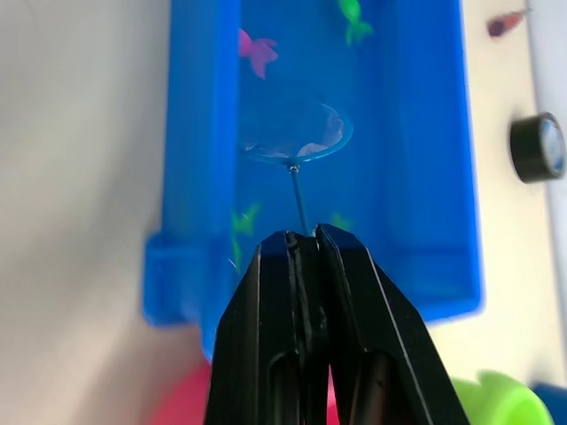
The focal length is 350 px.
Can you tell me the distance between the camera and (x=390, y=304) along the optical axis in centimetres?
6.2

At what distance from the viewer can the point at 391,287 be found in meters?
0.066

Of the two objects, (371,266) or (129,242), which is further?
(129,242)

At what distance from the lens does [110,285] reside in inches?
6.14

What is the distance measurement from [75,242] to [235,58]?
10.3cm

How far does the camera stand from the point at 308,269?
0.072m

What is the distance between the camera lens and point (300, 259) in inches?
2.92

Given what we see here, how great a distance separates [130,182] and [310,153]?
0.090m

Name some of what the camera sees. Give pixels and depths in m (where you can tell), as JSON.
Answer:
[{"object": "pink fish", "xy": [256, 50], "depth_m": 0.196}, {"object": "green fish", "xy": [353, 17], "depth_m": 0.247}, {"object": "net", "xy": [292, 132]}]

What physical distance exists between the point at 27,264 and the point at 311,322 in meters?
0.133

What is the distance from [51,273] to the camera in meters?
0.144

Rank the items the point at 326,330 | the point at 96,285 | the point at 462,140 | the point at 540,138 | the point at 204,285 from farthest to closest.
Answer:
the point at 540,138
the point at 462,140
the point at 96,285
the point at 204,285
the point at 326,330

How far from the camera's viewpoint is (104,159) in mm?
160

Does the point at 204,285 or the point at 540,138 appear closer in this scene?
the point at 204,285

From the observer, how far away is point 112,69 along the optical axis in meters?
0.166

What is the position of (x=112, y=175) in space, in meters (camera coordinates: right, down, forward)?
(-0.080, -0.016, 0.161)

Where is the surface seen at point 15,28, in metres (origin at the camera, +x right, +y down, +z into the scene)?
(-0.112, -0.076, 0.143)
